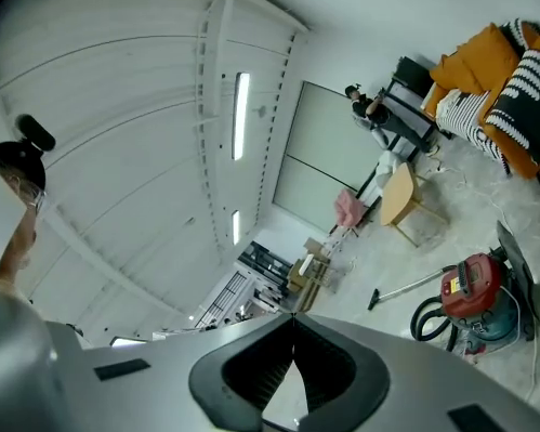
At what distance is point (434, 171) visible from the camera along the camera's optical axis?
1.459 meters

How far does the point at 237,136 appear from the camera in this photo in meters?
2.190

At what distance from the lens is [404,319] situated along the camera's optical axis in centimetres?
87.5

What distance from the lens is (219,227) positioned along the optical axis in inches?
141.32

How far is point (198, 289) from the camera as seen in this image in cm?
403.1

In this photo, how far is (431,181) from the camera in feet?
4.796

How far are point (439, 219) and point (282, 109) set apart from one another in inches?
135.60

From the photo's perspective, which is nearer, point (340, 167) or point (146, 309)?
point (146, 309)

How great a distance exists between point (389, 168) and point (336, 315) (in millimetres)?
2634

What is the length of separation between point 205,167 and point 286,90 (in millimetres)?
2264

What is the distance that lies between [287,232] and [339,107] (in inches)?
156.79

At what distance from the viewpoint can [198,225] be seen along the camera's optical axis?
3.035 metres

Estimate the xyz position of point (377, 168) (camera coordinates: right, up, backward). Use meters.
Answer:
(2.047, 0.985, -2.758)

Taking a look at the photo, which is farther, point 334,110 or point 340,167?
point 340,167

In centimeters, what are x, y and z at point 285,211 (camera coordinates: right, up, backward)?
(47.4, 14.1, -515.1)

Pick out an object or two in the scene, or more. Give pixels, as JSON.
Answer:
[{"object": "vacuum cleaner", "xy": [474, 284]}]

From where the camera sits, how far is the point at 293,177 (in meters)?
4.347

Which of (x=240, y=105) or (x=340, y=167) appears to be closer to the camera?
(x=240, y=105)
